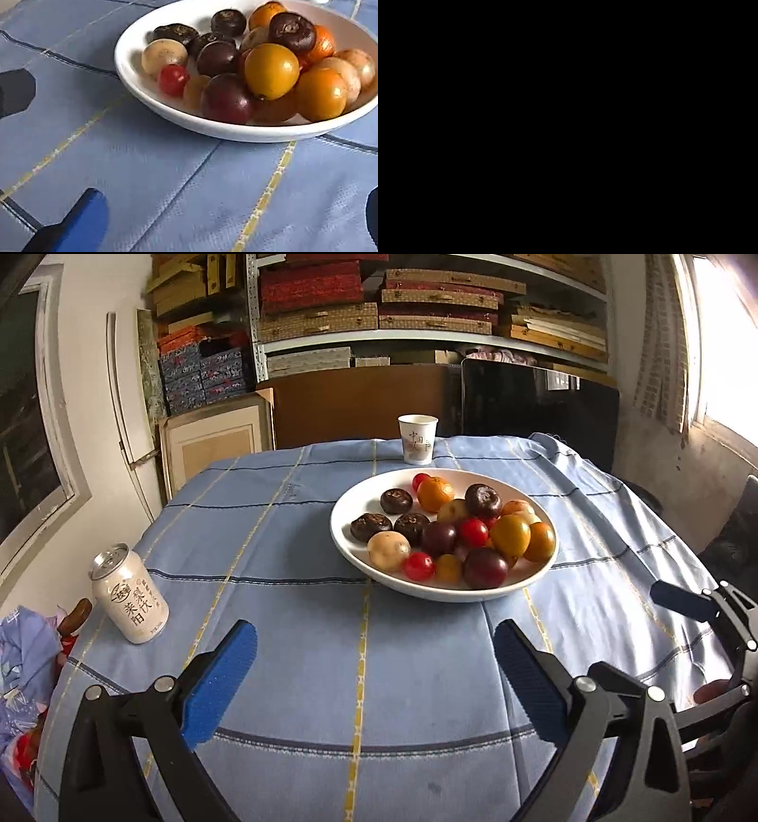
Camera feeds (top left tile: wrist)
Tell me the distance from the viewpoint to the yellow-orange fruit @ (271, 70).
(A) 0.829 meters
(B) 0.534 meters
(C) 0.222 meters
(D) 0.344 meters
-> (C)
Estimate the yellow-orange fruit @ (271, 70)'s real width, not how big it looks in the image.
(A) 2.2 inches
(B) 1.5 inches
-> (B)
